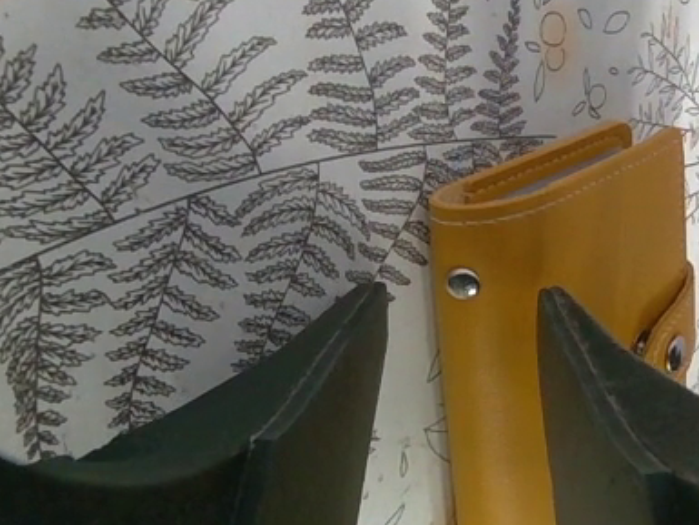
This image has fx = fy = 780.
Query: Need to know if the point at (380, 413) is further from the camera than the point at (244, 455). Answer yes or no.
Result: yes
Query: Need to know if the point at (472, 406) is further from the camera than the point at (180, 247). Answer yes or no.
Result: yes
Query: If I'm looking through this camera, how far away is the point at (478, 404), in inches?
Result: 6.4
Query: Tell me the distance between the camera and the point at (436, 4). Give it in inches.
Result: 5.7
